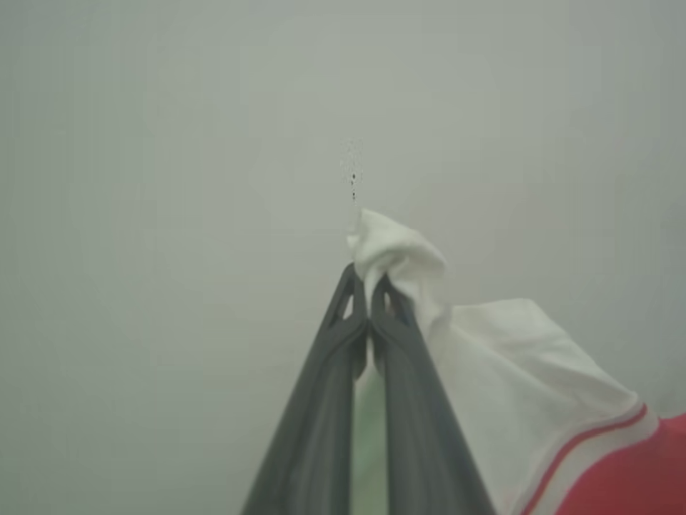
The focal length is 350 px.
point-to-point distance the pale wall at pixel <142, 179>–the surface at <31, 158>: 4.9 in.
measured distance the surface at <446, 133> to the surface at <111, 312>: 18.3 in.
the pale wall at pixel <142, 179> distance to camera: 17.1 in.
